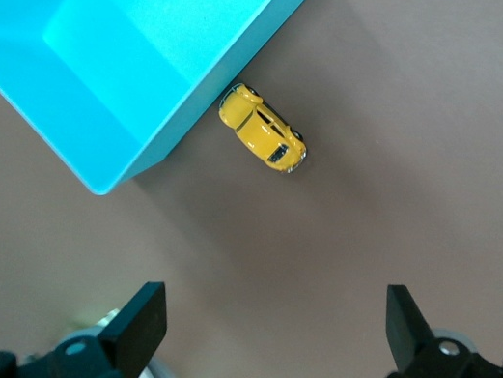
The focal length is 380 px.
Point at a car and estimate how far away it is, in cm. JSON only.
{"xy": [264, 129], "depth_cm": 39.3}
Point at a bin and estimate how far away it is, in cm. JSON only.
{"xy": [145, 30], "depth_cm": 43.8}
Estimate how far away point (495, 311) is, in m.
0.414
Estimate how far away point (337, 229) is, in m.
0.437
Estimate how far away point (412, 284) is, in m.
0.430
